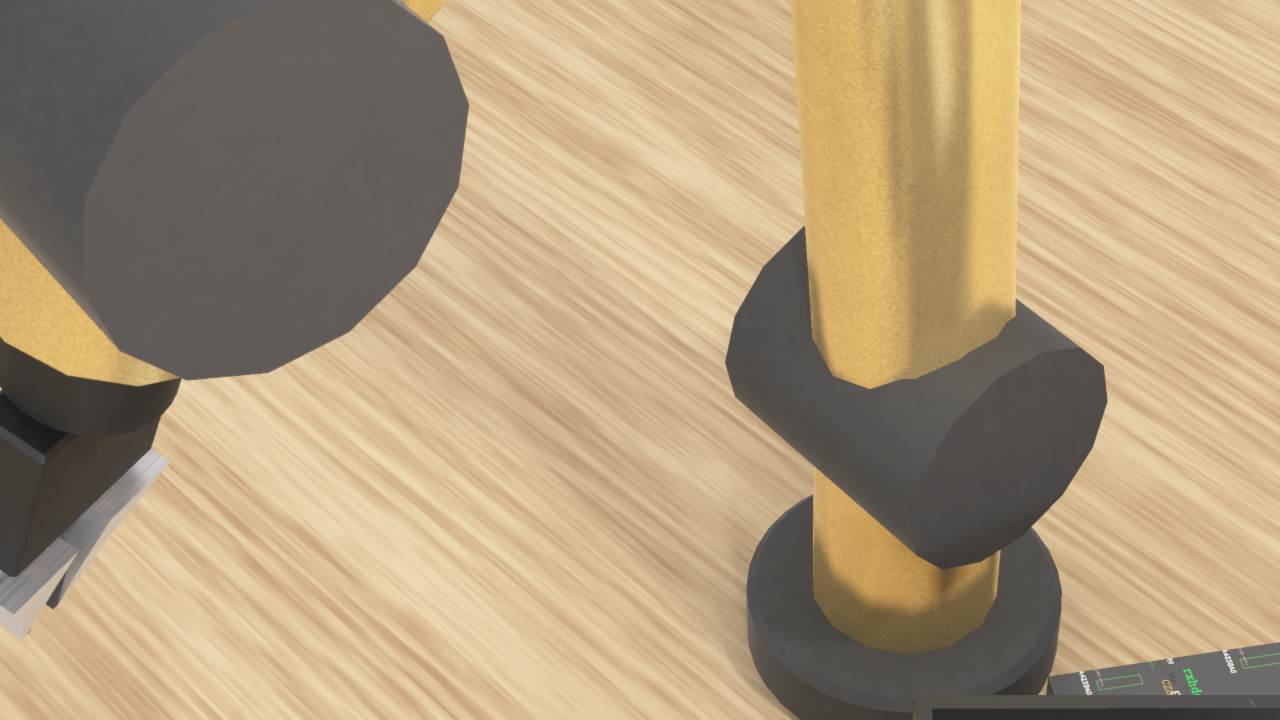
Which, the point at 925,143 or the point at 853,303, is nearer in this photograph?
the point at 925,143

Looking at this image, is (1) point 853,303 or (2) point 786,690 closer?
(1) point 853,303

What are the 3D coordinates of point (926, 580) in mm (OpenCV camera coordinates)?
(118, 91, 1053)

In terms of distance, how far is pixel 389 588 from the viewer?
1.168m

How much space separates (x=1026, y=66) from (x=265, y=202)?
901mm

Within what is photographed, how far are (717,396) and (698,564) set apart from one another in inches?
4.32

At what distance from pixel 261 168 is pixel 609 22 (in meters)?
0.905

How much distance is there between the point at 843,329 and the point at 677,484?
25.8 cm

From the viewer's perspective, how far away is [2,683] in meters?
1.136

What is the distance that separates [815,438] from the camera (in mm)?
1006

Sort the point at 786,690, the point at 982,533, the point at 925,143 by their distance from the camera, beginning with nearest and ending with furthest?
1. the point at 925,143
2. the point at 982,533
3. the point at 786,690

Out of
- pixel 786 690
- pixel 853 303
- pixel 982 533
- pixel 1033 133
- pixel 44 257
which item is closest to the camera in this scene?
pixel 44 257

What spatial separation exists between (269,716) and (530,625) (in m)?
0.123

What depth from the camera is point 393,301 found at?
1309mm

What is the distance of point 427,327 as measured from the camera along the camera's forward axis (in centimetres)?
129.4

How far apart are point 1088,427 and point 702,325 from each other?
309 millimetres

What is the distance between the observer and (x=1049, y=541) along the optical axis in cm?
117.4

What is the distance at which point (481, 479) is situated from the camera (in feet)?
3.989

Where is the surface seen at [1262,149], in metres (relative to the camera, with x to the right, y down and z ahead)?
(0.334, -0.113, 1.371)

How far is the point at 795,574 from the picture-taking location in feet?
3.671

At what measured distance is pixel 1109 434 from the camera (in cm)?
122.2

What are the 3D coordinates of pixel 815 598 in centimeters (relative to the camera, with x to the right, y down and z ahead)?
(7.6, 10.3, 110.6)

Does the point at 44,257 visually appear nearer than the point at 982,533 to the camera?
Yes
